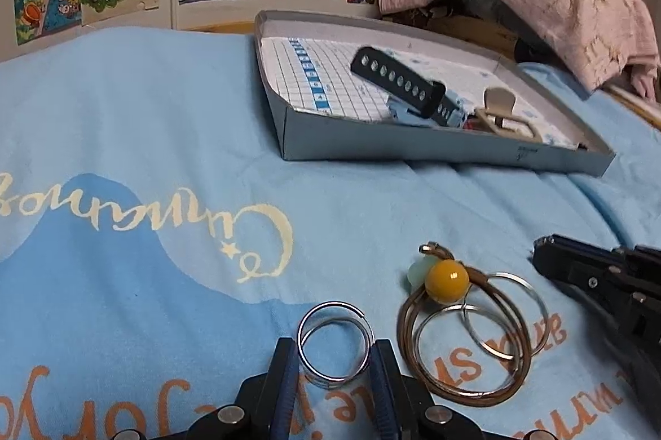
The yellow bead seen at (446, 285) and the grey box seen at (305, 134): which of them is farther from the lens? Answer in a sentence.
Ranking the yellow bead seen at (446, 285) and the grey box seen at (305, 134) by depth, the farther comes out as the grey box.
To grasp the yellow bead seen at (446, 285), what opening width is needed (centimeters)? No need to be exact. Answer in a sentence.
To fit around the yellow bead seen at (446, 285), the fingers should spread 2cm.
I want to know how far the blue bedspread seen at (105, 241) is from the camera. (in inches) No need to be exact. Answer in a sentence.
In this image, the depth of the blue bedspread seen at (105, 241) is roughly 4in.
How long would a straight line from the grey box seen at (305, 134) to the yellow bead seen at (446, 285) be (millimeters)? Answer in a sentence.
The Euclidean distance from the grey box seen at (305, 134) to the yellow bead seen at (446, 285) measures 116mm.
